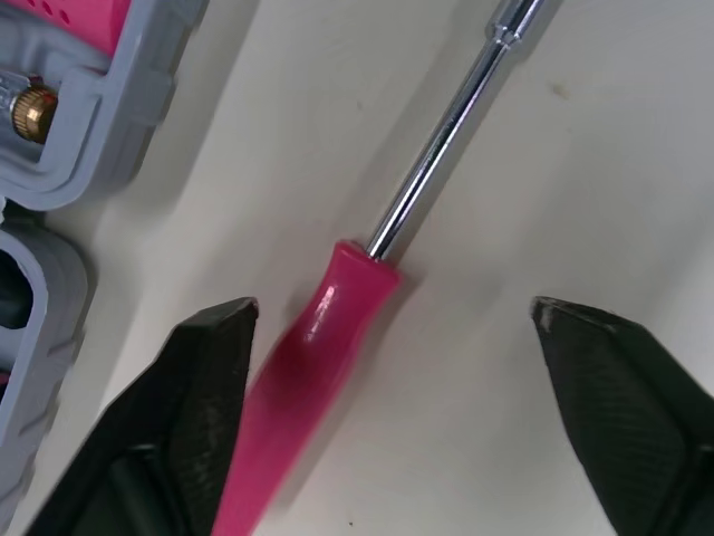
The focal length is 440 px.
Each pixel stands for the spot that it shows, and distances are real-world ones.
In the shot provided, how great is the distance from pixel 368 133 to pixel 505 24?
0.124 feet

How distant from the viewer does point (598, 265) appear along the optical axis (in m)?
0.10

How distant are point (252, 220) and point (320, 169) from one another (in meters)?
0.02

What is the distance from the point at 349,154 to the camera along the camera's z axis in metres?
0.11

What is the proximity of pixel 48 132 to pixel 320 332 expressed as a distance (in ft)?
0.27

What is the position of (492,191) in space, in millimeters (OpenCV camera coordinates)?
(31, -18, 103)

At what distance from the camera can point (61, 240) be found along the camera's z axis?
0.11 m

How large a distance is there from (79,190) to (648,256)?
132 millimetres

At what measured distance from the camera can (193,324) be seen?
77mm

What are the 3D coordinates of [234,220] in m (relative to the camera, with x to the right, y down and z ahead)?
(-0.032, -0.013, 0.112)

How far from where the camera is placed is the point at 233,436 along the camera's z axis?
3.28 inches

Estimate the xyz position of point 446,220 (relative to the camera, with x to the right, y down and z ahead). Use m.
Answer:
(0.020, -0.012, 0.106)

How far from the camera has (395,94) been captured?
102 millimetres

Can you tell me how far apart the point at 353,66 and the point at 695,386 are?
0.09 m

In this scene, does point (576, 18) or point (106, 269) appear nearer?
point (576, 18)

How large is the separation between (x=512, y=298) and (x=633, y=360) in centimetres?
3.9

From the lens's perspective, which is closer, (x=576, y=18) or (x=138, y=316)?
(x=576, y=18)

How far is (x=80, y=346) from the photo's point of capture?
0.12 metres

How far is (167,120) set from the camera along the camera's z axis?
0.359ft

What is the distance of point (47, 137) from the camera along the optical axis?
0.10m
